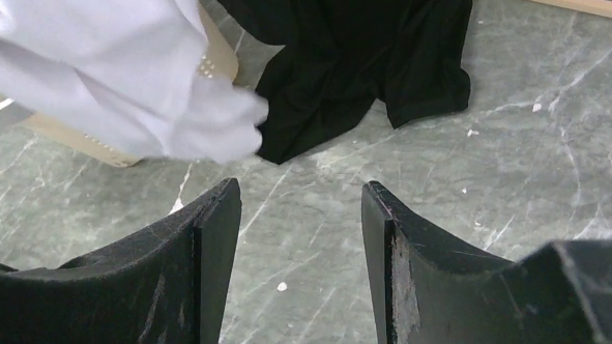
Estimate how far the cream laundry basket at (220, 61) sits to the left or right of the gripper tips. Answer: About 12.3 cm to the left, I think.
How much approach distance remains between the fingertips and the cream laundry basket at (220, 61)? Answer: Around 32.9 cm to go.
